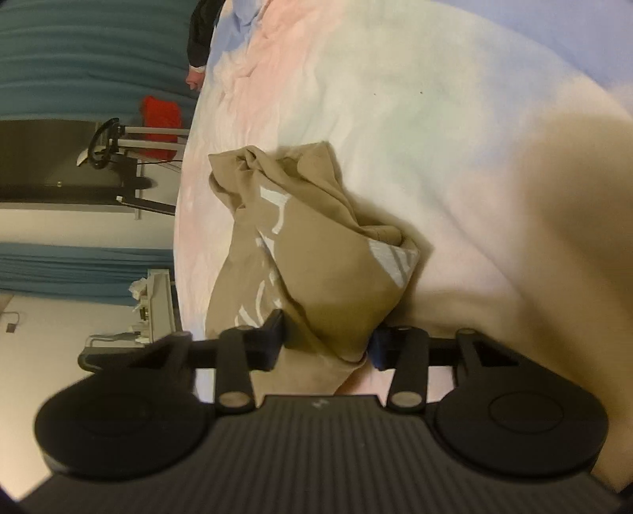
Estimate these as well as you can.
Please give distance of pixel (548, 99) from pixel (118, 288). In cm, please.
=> 238.7
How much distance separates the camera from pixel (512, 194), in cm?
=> 8.7
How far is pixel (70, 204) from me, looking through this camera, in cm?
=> 146.5
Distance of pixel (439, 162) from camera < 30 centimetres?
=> yes
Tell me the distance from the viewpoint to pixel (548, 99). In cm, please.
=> 6.9
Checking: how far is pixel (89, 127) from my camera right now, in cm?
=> 132.3
